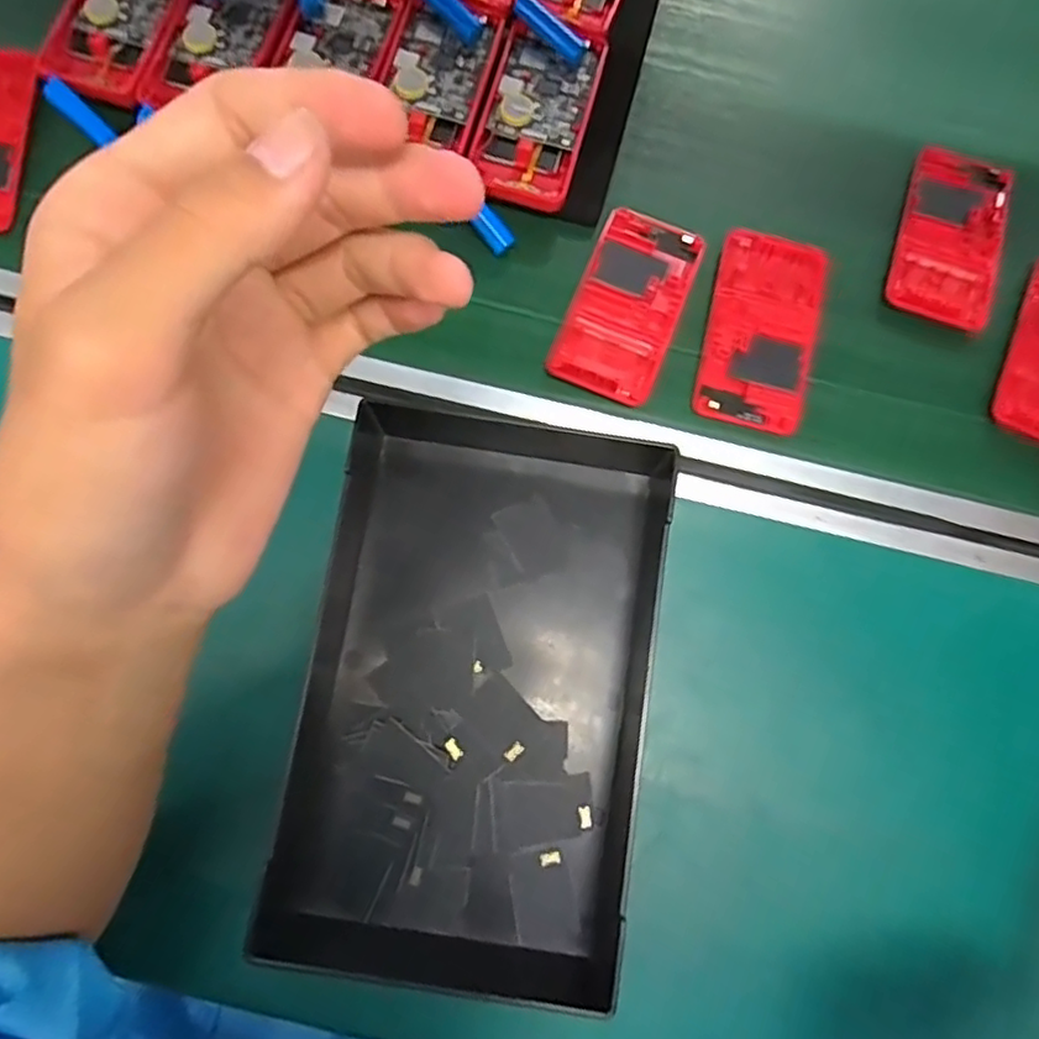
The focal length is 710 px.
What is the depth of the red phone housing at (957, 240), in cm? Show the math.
Edges: (970, 157), (931, 321)
Real size ≈ 10.5 cm
Apparent size = sqrt((970 - 931)^2 + (321 - 157)^2) = 169 px
Distance from the camera = focal length * real size / apparent size = 710 * 10.5 / 169 = 44.1 cm
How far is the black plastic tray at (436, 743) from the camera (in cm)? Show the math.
Edges: (519, 424), (427, 987)
Real size ≈ 29.4 cm
Apparent size = sqrt((519 - 427)^2 + (987 - 424)^2) = 570 px
Distance from the camera = focal length * real size / apparent size = 710 * 29.4 / 570 = 36.6 cm
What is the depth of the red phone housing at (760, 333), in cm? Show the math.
Edges: (782, 238), (743, 427)
Real size ≈ 11.5 cm
Apparent size = sqrt((782 - 743)^2 + (427 - 238)^2) = 193 px
Distance from the camera = focal length * real size / apparent size = 710 * 11.5 / 193 = 42.3 cm
